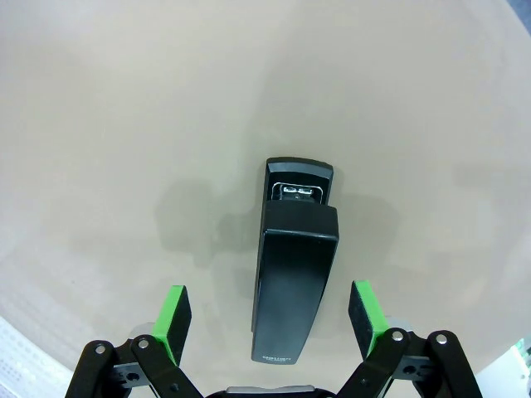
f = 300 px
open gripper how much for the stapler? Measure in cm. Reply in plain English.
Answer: Just about 3 cm.
